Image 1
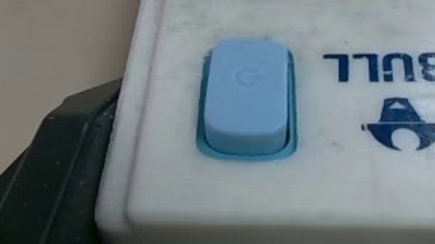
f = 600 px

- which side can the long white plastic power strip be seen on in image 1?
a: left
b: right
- b
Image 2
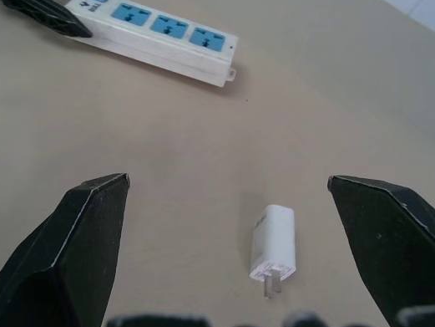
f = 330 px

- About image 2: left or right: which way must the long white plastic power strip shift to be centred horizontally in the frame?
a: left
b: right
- b
